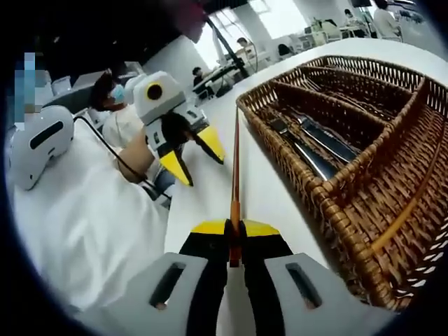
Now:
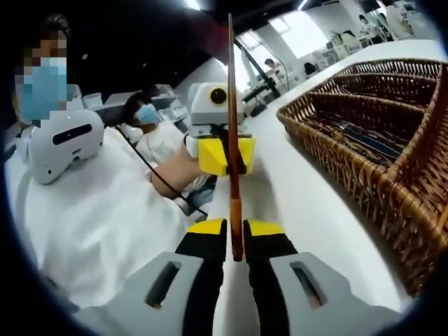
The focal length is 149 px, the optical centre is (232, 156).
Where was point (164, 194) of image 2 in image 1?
[131, 180]
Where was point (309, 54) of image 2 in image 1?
[284, 36]
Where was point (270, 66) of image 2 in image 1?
[242, 44]
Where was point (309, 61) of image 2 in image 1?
[284, 42]
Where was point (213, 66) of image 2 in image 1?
[183, 43]
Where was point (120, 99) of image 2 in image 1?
[89, 80]
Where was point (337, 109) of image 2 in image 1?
[299, 100]
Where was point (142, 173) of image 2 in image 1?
[109, 162]
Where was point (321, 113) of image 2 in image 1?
[283, 102]
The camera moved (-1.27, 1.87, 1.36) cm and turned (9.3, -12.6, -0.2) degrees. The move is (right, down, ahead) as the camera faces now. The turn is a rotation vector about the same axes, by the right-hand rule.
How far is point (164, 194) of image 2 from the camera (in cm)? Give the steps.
In image 1: (131, 180)
Lens distortion: too large to triangulate
Depth ≈ 30.9 cm
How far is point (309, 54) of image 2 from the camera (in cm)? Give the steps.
In image 1: (284, 36)
Lens distortion: too large to triangulate
Depth ≈ 317.2 cm
